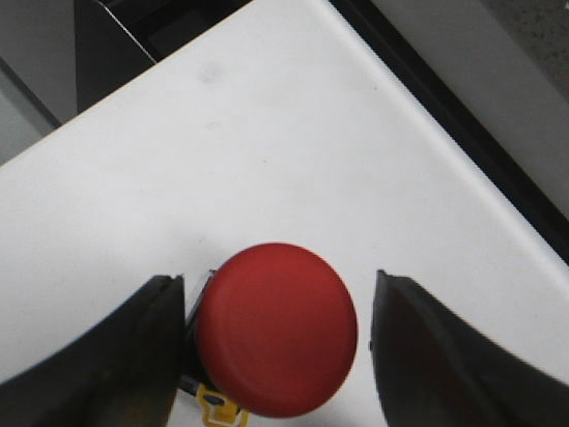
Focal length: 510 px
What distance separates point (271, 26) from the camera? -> ~227 mm.
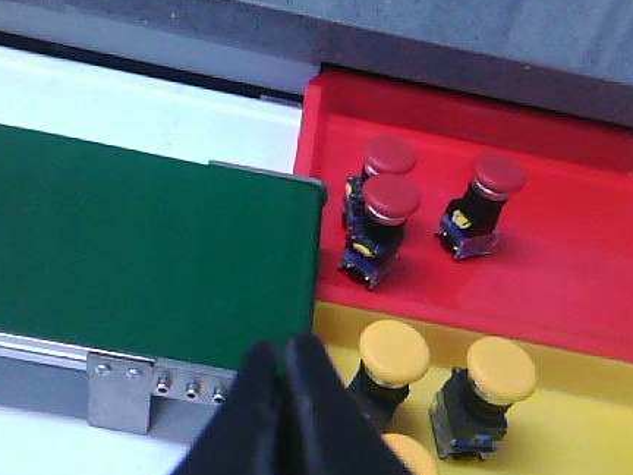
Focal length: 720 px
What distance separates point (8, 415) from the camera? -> ~395 mm.
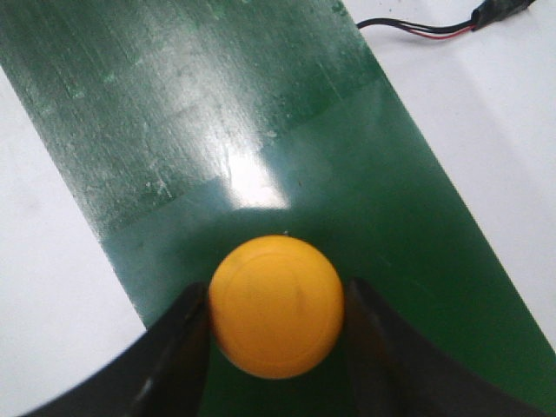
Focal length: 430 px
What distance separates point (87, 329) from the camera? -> ~253 mm.
